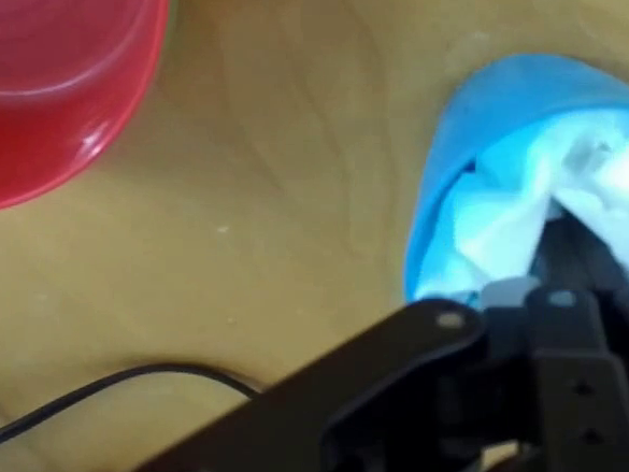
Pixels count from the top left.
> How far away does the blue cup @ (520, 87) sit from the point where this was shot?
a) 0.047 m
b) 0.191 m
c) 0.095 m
b
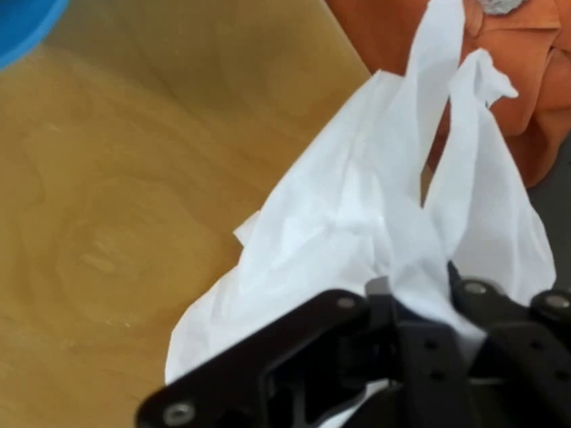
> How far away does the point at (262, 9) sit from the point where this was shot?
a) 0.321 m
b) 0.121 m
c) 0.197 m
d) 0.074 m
c
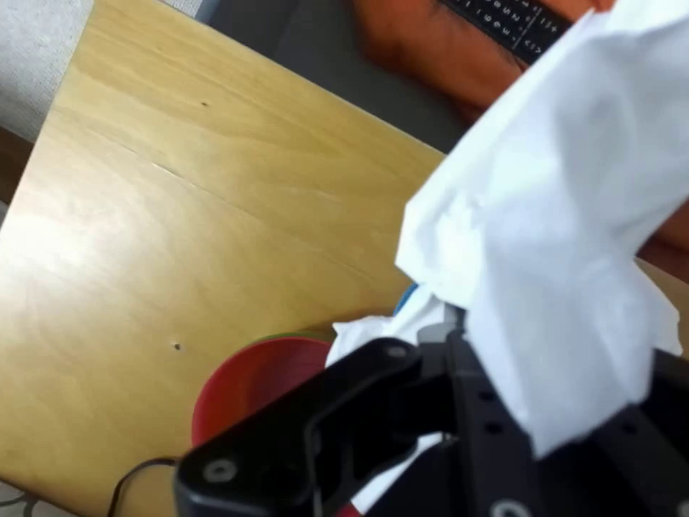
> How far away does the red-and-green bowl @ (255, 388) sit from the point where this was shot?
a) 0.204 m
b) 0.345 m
b
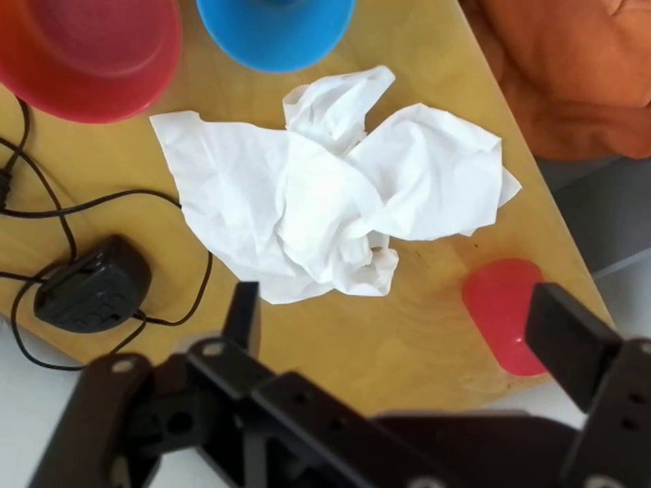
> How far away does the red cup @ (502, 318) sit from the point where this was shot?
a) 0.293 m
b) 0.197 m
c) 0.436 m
c
